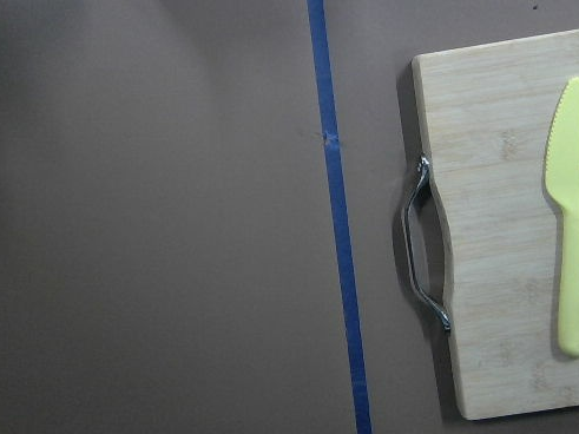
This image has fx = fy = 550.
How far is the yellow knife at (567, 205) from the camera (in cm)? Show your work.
Actual size ≈ 16.6 cm
Edge pixels: (564, 89), (573, 357)
Size in pixels = √((573 - 564)² + (357 - 89)²) = 268 px
Depth = focal length × actual size / size in pixels = 550 × 16.6 / 268 = 34.1 cm
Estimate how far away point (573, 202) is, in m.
0.33
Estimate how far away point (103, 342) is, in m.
0.36
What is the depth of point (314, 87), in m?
0.34
